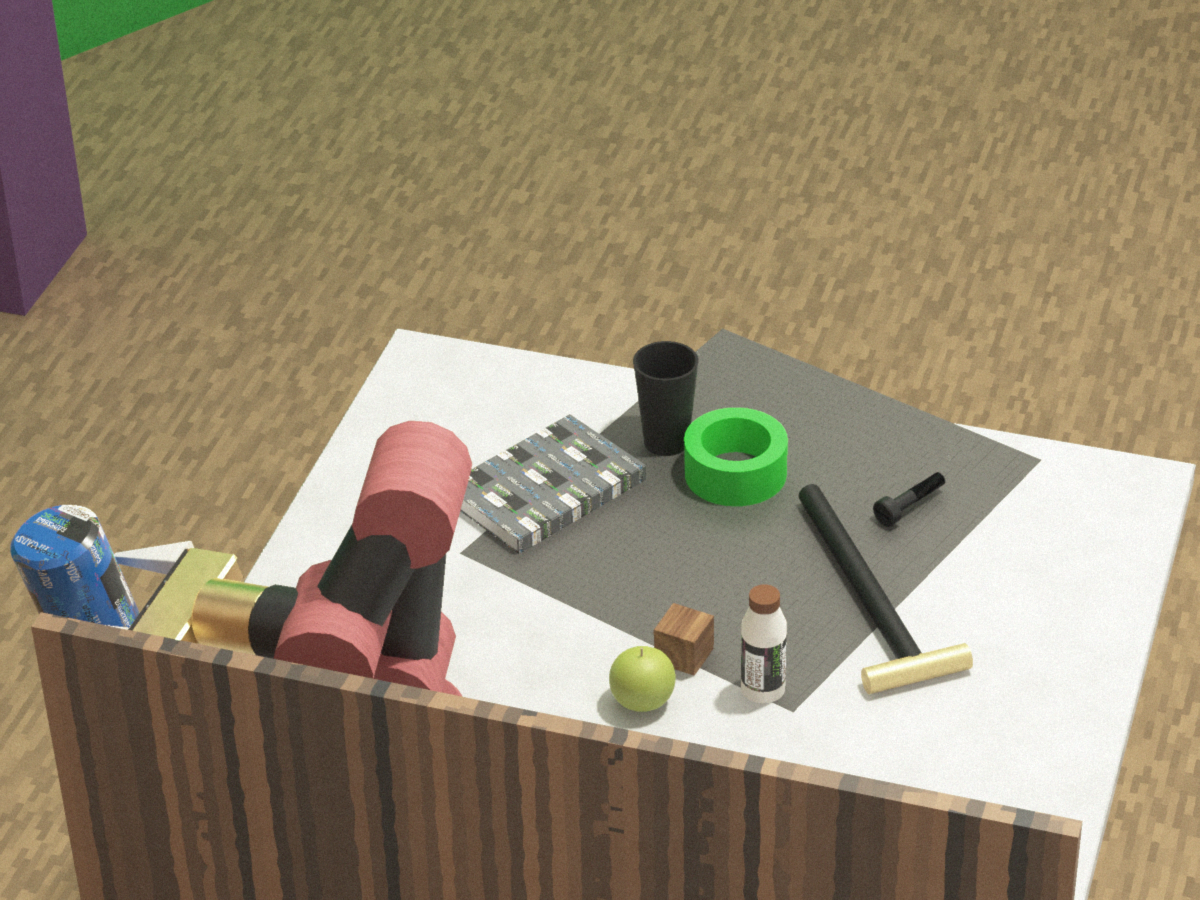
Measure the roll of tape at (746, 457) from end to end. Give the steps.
True size ~ 10.8 cm
Opposite edges: (685, 457), (786, 457)
Size in the image = 786 - 685 = 101 px
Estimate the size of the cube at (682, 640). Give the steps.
True size ~ 6.3 cm
Opposite edges: (674, 668), (693, 609)
Size in the image = sqrt((693 - 674)**2 + (668 - 609)**2) = 62 px
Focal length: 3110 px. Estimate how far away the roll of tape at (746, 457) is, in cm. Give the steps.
Depth = focal length * true size / size in the image = 3110 * 10.8 / 101 = 332.6 cm
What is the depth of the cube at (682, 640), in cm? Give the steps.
Depth = focal length * true size / size in the image = 3110 * 6.3 / 62 = 316.0 cm
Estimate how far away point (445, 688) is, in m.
3.062
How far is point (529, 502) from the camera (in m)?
3.307
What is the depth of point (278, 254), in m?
5.195
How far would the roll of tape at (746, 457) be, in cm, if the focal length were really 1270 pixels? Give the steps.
Depth = focal length * true size / size in the image = 1270 * 10.8 / 101 = 135.8 cm
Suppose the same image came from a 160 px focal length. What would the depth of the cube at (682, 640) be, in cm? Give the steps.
Depth = focal length * true size / size in the image = 160 * 6.3 / 62 = 16.3 cm
